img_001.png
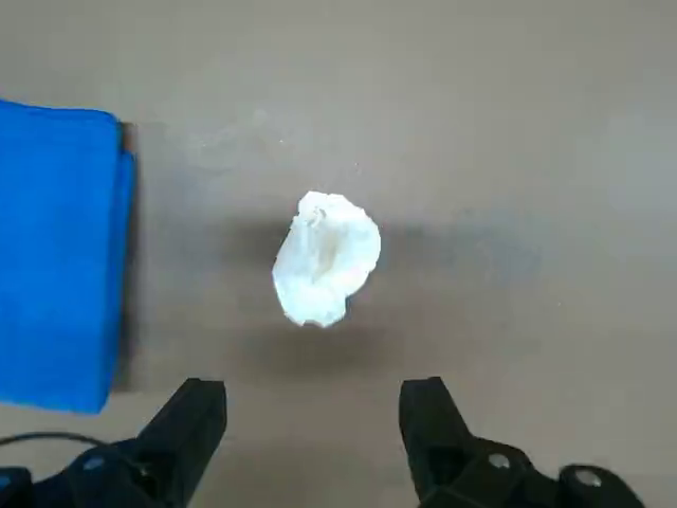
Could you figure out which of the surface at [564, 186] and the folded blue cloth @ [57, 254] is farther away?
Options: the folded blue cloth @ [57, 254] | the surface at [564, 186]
the surface at [564, 186]
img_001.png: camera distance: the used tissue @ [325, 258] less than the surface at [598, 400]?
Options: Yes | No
Yes
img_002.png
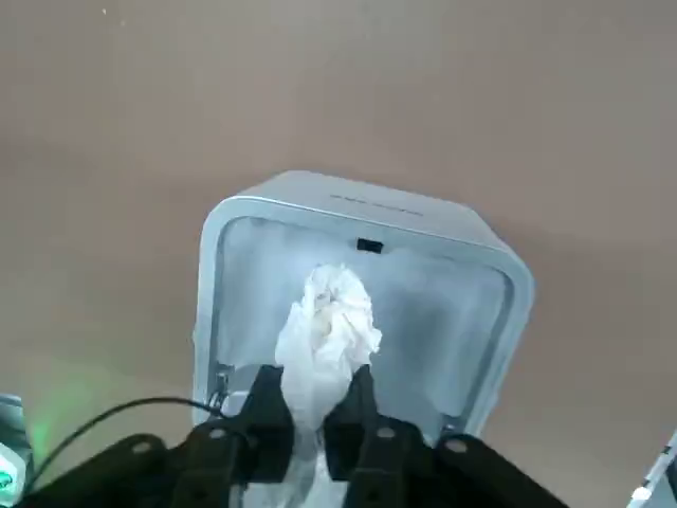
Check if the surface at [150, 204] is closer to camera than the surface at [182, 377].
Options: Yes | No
Yes
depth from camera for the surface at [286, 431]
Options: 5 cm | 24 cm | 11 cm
11 cm
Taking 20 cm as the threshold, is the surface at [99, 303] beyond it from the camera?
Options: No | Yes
Yes
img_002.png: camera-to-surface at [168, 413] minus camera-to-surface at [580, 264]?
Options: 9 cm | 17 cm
9 cm
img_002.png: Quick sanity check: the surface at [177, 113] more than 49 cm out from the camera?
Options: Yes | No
No
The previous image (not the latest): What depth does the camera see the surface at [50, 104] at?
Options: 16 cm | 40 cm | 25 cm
25 cm
